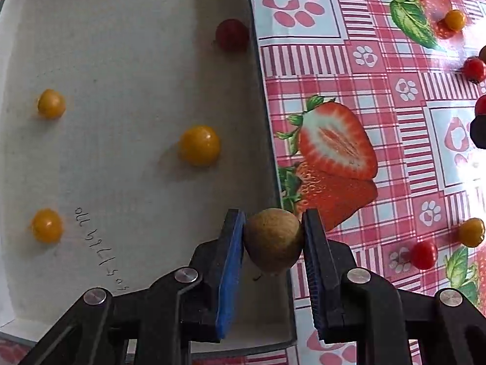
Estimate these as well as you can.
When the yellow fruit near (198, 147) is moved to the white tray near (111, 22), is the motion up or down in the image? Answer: up
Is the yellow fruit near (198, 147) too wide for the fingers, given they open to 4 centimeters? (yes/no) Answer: no
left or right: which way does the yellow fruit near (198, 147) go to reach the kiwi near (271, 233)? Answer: right
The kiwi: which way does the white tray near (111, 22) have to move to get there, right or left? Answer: right
